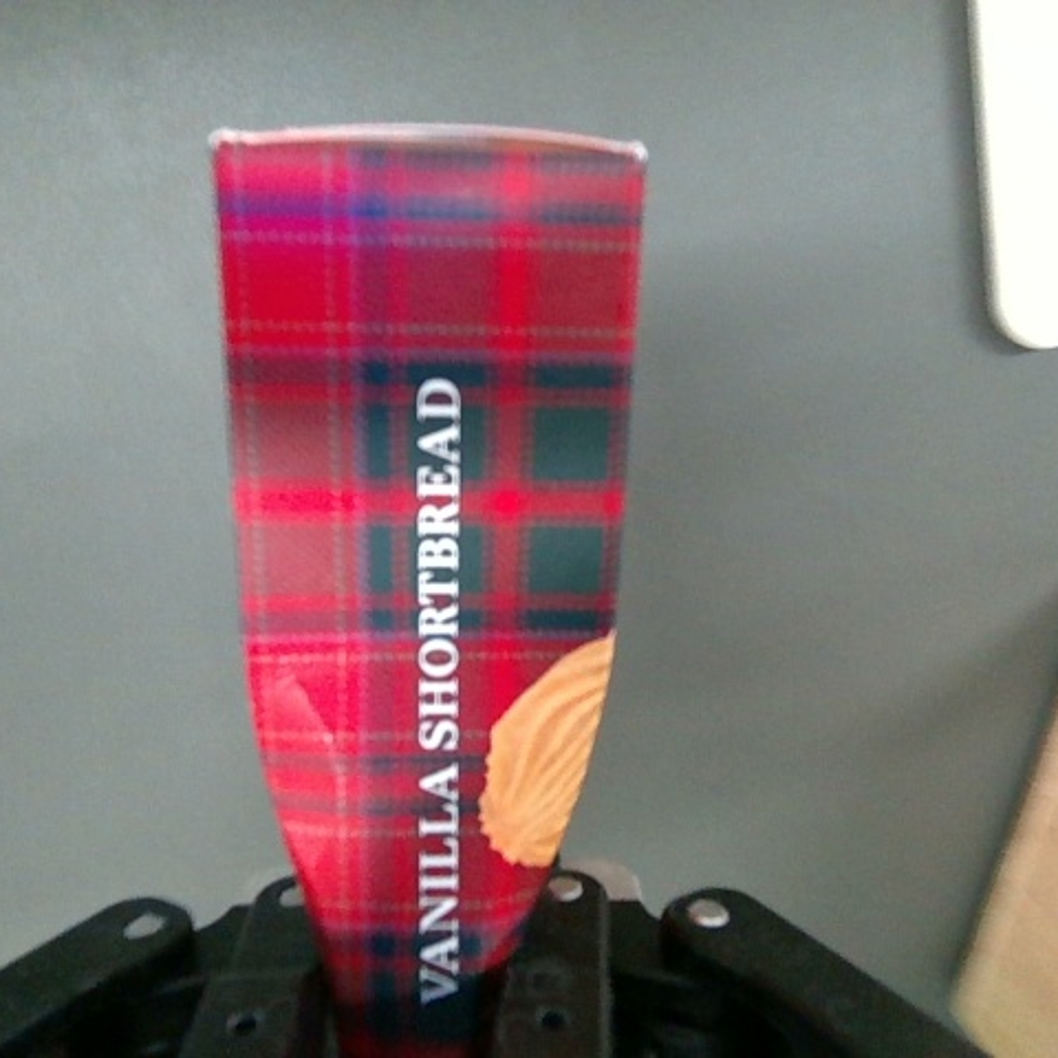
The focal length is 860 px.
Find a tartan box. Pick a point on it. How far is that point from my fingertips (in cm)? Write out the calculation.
Where the fingertips would meet: at (443, 814), depth ~ 16.3 cm
Tartan box: at (400, 263), depth ~ 7.9 cm
Ahead = object depth - fingertip depth = 7.9 - 16.3 = -8.4 cm
Right of the fingertips ~ 0.2 cm
Down from the fingertips ~ -7.8 cm
Straight-line distance = sqrt(ahead**2 + right**2 + down**2) = sqrt((-8.4)**2 + 0.2**2 + (-7.8)**2) = 11.5 cm
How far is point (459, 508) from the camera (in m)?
0.086
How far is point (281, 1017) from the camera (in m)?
0.085
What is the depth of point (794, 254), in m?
0.423
